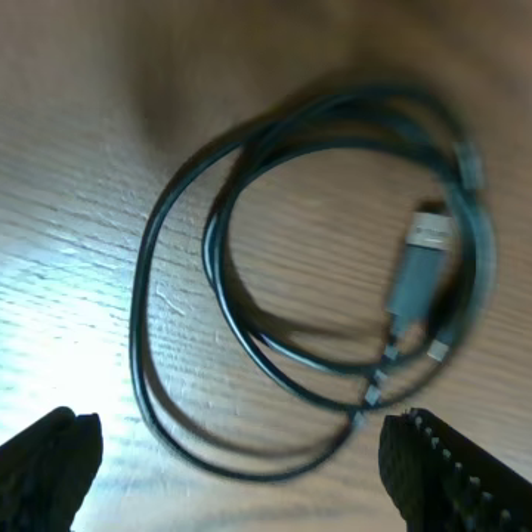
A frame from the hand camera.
Q: Work out how far the gripper fingertips are from the silver plug at pixel (414, 288). Give it in centimetres. Round it.
A: The fingertips are 11cm from the silver plug at pixel (414, 288).
